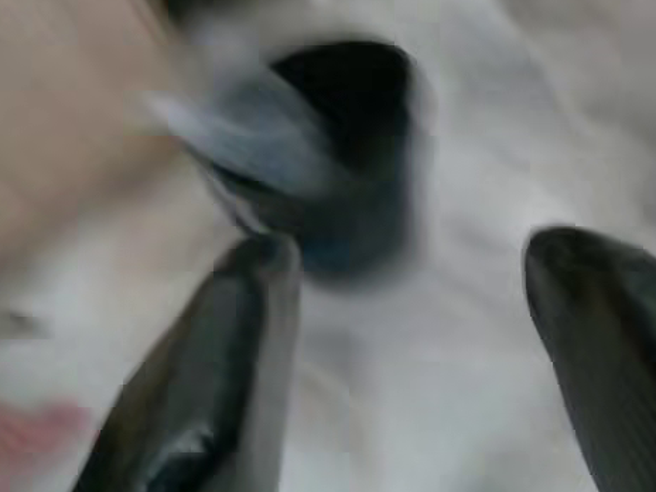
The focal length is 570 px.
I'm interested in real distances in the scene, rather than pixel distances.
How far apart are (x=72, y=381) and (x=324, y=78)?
1.984 ft

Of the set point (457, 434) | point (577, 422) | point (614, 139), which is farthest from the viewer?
point (614, 139)

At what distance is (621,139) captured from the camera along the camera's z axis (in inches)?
35.84

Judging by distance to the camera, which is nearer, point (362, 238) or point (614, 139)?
point (362, 238)

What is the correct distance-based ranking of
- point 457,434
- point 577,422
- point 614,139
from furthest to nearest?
point 614,139 → point 457,434 → point 577,422

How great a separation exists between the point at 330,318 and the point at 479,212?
0.29 metres

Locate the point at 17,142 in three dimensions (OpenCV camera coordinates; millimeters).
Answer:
(-473, -158, 883)

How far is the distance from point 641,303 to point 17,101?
0.95 m

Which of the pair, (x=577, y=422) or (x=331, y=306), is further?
(x=331, y=306)

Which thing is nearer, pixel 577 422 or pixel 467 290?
pixel 577 422

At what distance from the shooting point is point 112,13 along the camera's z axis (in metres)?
0.85

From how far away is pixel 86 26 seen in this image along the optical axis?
0.84 metres

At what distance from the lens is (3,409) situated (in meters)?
0.90

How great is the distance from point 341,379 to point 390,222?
236 millimetres

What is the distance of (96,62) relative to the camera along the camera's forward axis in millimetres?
877

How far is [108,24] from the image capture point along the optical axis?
85.3 centimetres

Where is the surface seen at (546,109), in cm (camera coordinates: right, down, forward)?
(37.8, -23.7, 98.2)

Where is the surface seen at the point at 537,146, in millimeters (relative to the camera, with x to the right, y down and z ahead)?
(348, -166, 942)

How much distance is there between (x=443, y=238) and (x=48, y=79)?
637 millimetres

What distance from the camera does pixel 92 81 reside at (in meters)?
0.89

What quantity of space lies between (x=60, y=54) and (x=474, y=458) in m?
0.81

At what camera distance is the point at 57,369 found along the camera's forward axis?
926 millimetres

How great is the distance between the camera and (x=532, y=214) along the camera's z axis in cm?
87.4
